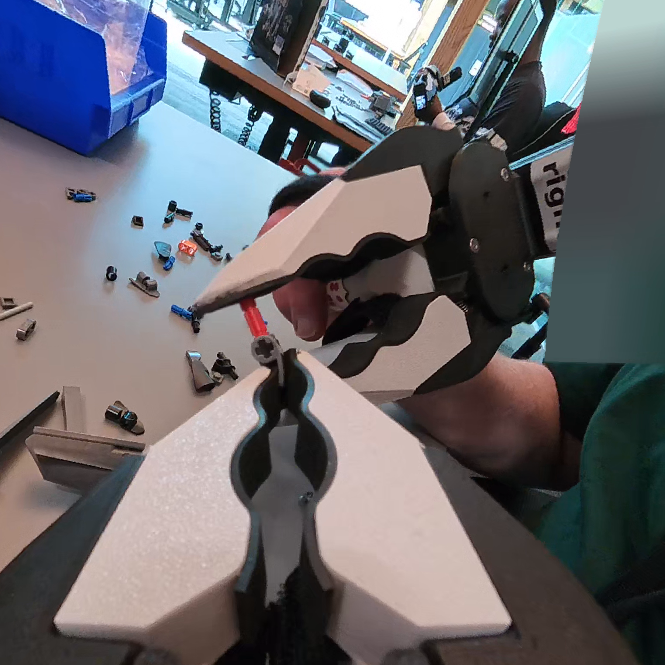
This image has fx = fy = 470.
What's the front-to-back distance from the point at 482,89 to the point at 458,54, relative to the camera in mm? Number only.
2101
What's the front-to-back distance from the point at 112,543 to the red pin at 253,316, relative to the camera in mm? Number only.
67
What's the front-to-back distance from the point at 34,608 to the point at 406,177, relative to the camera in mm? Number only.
126
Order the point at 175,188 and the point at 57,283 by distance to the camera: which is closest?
point at 57,283
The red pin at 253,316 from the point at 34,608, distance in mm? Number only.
90
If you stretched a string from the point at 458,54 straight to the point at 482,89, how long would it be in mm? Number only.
2428
